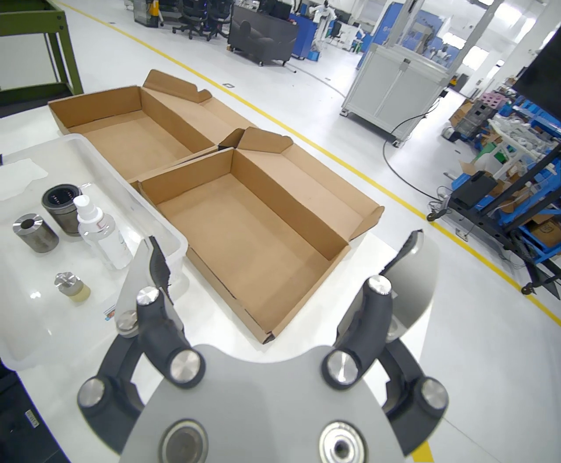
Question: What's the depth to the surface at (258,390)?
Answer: Estimated at 5.3 centimetres.

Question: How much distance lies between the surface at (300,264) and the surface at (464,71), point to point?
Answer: About 701.2 centimetres apart.

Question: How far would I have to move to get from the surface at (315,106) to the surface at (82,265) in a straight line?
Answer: Around 290.8 centimetres.

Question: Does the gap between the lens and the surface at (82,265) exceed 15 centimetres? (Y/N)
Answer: Y.

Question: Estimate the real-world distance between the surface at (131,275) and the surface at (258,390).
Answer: I get 7.5 centimetres.

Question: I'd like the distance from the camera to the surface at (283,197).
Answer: I'd say 43.6 centimetres.

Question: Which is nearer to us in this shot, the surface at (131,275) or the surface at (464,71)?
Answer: The surface at (131,275), I think.

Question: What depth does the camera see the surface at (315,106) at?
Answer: Around 262.8 centimetres.

